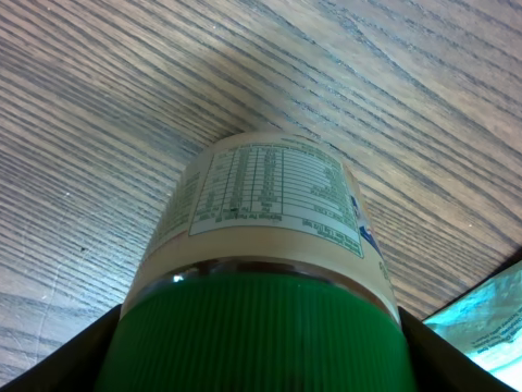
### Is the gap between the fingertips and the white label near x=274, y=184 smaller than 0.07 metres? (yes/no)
Yes.

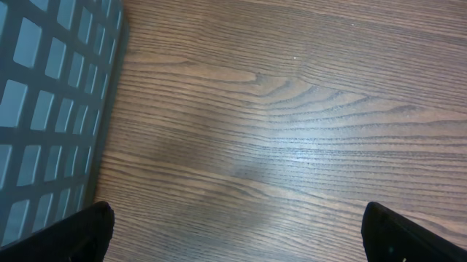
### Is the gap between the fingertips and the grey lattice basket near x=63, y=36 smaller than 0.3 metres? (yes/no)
Yes.

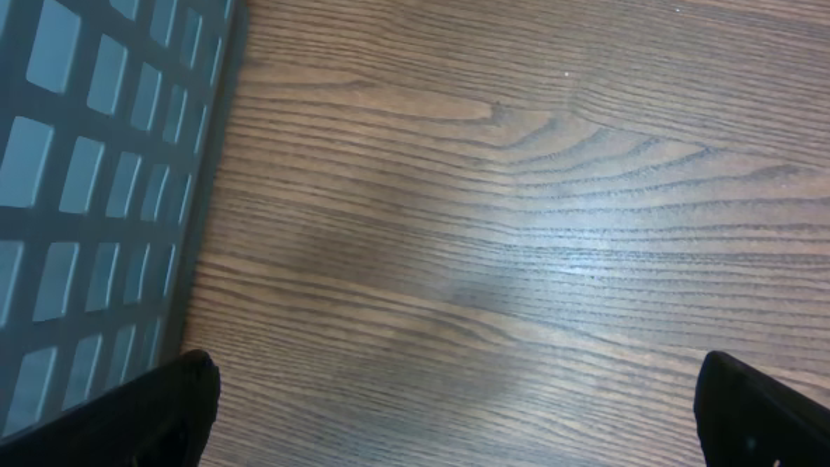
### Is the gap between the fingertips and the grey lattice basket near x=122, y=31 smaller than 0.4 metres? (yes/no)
Yes.

